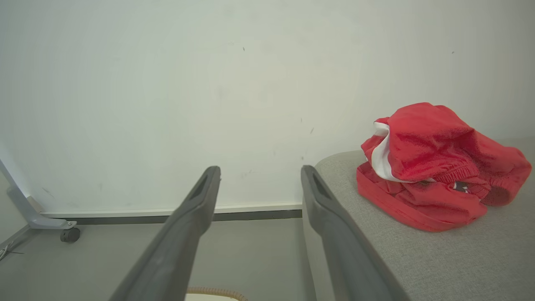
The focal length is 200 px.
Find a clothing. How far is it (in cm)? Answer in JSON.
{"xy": [439, 172], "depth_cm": 25.1}
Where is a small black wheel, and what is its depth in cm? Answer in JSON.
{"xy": [69, 236], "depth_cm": 73.4}
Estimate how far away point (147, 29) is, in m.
0.515
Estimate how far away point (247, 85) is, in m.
0.572
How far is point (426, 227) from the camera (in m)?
0.255
